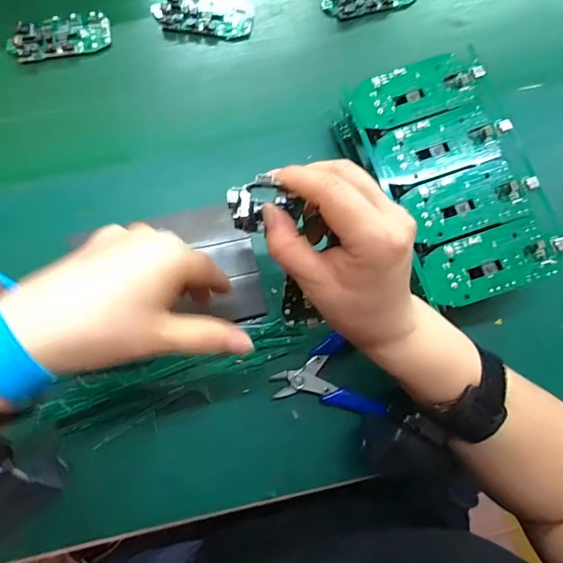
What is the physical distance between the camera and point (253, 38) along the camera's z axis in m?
0.38

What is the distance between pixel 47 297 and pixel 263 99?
0.916 ft

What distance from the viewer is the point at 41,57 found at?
358mm

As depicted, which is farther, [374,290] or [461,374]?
[461,374]

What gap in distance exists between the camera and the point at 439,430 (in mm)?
281

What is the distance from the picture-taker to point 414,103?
31.0 centimetres

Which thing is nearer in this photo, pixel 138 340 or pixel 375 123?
pixel 138 340

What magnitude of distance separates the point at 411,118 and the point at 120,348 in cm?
26.8

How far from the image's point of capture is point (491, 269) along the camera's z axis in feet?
0.98

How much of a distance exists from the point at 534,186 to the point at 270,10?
0.30 m

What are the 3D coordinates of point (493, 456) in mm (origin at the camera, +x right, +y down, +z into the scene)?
(150, 124, 300)

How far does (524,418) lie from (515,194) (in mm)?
166

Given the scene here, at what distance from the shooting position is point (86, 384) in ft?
1.01

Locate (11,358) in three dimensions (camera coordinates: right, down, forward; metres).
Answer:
(-0.115, 0.032, 0.161)

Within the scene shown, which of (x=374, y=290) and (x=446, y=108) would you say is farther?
(x=446, y=108)

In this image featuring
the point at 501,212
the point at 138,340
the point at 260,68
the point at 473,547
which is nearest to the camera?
the point at 138,340

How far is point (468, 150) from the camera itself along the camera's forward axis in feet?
1.01

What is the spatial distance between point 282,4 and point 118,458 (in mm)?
448

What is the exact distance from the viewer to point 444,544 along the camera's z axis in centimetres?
23.8

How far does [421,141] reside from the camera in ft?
1.01

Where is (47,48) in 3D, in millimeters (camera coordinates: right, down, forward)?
(-225, -225, 356)

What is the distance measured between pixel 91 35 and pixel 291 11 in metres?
0.20

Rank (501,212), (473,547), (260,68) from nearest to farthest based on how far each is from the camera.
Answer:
(473,547), (501,212), (260,68)
